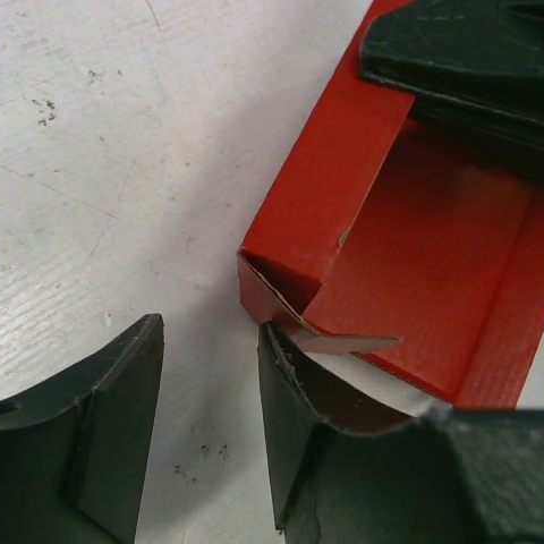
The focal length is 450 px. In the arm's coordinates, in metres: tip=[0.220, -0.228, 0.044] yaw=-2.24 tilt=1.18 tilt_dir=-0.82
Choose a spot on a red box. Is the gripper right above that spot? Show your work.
Red box: at (393, 249)
Where the gripper would land: (186, 339)
Gap right in the picture ~ 0.085 m
Gap up in the picture ~ 0.041 m
Picture right, in the arm's axes = (cos(yaw), sin(yaw)) = (cos(-2.24), sin(-2.24)) = (-0.620, -0.784)
Picture up, in the arm's axes = (-sin(yaw), cos(yaw)) = (0.784, -0.620)
Move = gap right * picture right + gap up * picture up = 0.085 * (-0.620, -0.784) + 0.041 * (0.784, -0.620) = (-0.021, -0.092) m
Target = tip + move = (0.220, -0.228) + (-0.021, -0.092) = (0.199, -0.320) m
Distance to move = sqrt((-0.021)**2 + (-0.092)**2) = 0.094 m
Lined up (within 0.02 m)? 0.094 >= 0.02, so no
